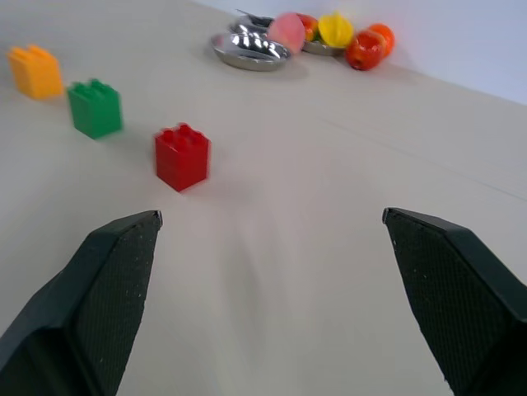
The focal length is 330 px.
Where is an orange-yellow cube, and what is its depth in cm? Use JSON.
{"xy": [35, 69], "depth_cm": 31.8}
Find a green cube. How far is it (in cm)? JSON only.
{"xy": [94, 101], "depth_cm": 27.6}
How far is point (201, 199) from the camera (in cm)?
25.6
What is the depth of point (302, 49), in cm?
65.7
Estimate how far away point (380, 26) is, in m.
0.644
